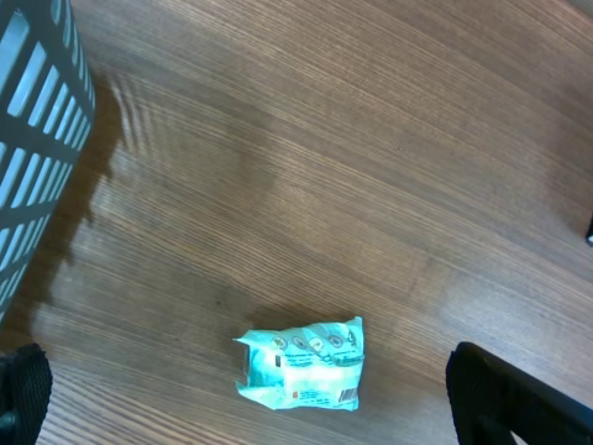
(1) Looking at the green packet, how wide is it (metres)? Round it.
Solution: 0.06 metres
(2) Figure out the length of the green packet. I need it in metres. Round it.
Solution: 0.10 metres
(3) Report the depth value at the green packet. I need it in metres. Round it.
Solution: 0.31 metres
